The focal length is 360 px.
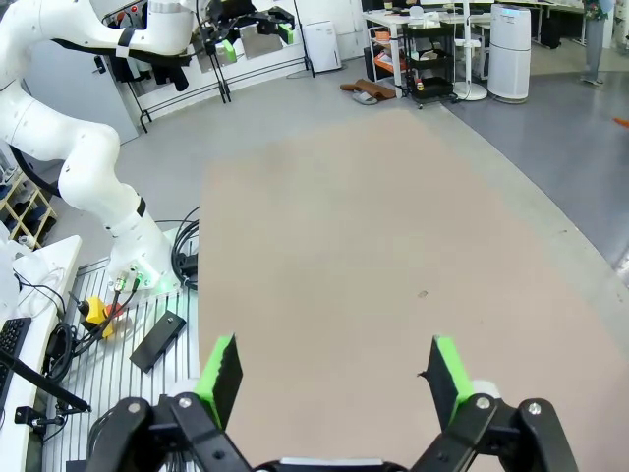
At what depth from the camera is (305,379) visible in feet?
1.48

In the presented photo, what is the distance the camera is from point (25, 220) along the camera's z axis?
238.2cm

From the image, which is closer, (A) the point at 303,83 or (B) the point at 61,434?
(B) the point at 61,434

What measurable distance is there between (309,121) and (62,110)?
2747mm

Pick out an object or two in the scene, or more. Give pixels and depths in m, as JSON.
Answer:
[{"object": "table", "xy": [353, 246], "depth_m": 0.601}]

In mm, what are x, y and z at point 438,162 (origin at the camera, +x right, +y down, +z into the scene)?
(270, -180, 718)

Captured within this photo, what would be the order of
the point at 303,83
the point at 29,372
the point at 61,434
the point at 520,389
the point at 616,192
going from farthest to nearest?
the point at 303,83
the point at 616,192
the point at 61,434
the point at 29,372
the point at 520,389

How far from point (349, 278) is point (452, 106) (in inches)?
103.88

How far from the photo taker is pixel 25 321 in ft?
2.37

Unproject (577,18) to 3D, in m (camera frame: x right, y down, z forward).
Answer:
(4.022, -3.483, 3.408)

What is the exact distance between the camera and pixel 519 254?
20.31 inches

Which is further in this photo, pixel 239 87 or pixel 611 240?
pixel 239 87

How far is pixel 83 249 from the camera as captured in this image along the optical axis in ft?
7.43

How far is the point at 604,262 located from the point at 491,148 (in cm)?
111.2

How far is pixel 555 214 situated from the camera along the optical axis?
164.8cm

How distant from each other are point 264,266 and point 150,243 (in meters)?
0.36

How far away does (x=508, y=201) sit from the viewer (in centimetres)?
179.2

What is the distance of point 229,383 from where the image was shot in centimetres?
12.3
